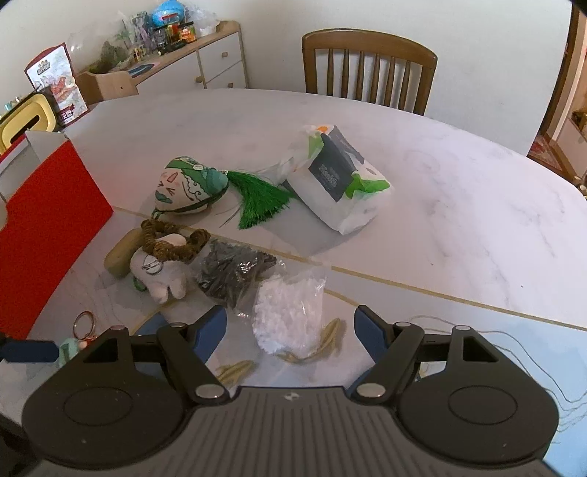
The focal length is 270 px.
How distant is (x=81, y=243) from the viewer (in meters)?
0.23

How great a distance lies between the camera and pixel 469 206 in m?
0.25

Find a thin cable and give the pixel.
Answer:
[532,360]

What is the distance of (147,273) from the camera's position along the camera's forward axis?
0.621 ft

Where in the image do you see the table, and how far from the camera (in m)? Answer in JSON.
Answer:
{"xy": [459, 206], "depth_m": 0.248}

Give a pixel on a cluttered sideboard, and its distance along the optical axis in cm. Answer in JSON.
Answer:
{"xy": [191, 51], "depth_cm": 64.7}

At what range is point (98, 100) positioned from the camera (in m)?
0.54

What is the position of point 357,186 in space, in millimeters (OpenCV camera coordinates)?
(52, -45, 204)

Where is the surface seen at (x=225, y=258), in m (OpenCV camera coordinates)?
(-0.044, 0.009, 0.185)

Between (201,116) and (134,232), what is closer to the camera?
(134,232)

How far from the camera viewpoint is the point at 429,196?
0.26 meters

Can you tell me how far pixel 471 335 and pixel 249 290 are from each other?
5.59 inches

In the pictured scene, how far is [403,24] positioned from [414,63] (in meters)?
0.18

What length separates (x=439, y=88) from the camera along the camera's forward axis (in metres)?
0.81

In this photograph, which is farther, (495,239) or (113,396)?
(495,239)

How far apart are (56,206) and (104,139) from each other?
0.27 meters

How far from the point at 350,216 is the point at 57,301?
11.71 inches

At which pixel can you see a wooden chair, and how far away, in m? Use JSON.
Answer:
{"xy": [369, 43], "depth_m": 0.667}

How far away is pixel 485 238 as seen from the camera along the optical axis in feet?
0.73

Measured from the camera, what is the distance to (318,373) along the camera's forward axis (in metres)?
0.17

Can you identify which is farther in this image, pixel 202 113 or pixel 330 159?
pixel 202 113
